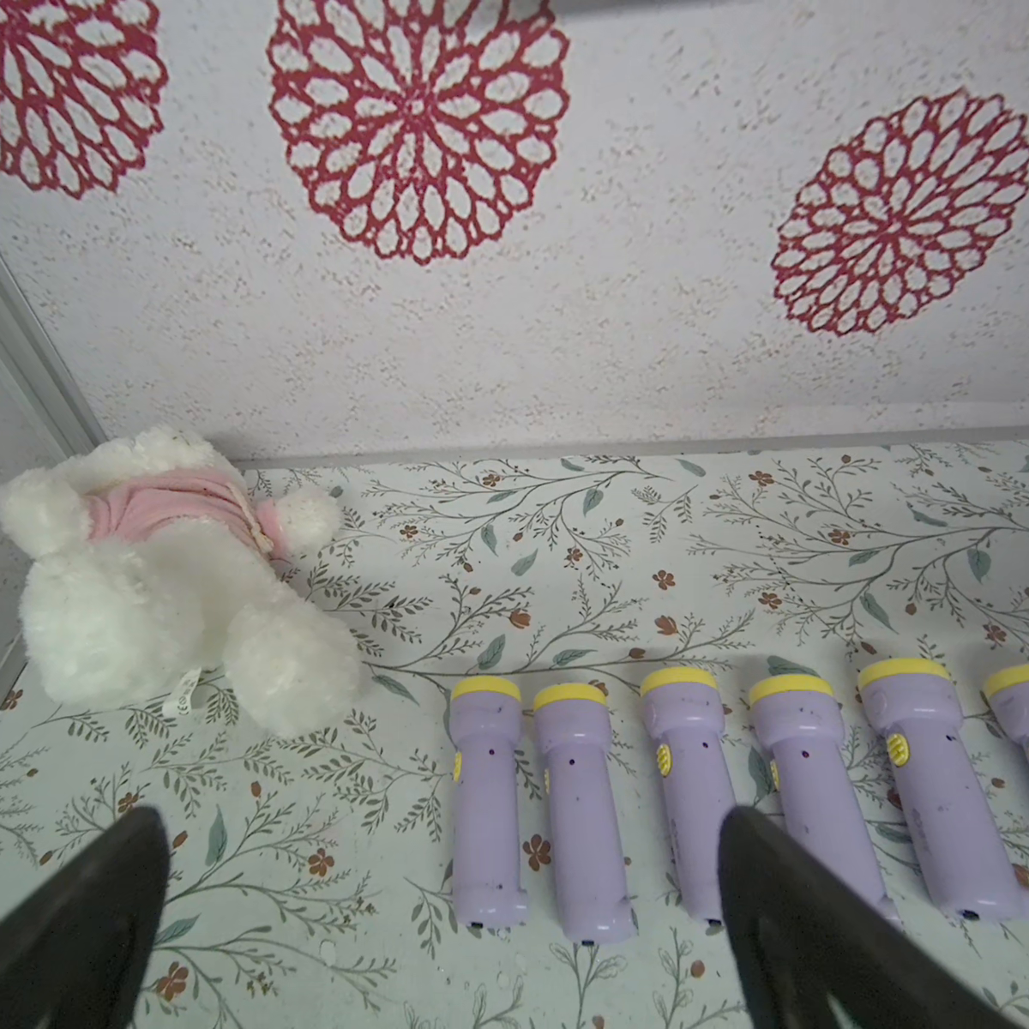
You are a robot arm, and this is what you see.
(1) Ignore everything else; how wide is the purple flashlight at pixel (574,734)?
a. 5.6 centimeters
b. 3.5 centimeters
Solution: b
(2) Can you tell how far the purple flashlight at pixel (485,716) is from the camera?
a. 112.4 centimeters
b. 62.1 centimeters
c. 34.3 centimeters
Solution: c
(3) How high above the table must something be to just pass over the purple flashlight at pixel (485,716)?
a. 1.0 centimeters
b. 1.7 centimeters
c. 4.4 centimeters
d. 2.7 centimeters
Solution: c
